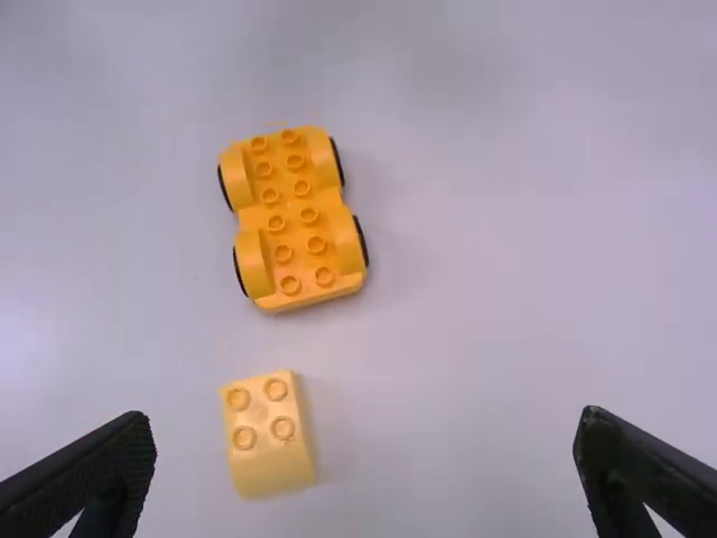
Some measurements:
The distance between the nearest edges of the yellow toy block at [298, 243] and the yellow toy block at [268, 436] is 1.1in.
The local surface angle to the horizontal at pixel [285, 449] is 11°.
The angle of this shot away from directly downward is 22°.
